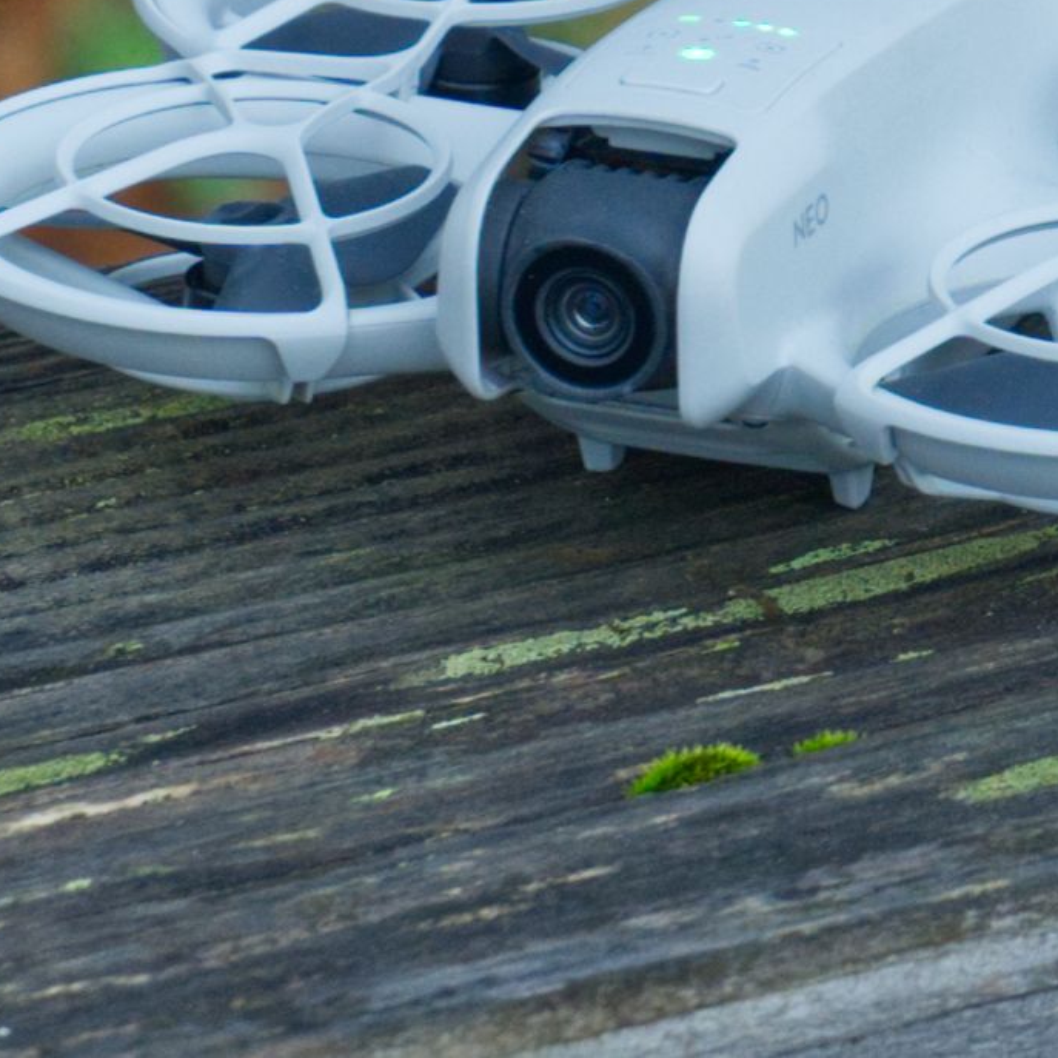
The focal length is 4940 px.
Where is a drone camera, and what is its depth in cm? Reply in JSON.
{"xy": [593, 268], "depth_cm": 45.0}
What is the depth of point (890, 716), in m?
0.44
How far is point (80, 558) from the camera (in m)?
0.47
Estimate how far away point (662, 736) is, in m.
0.44
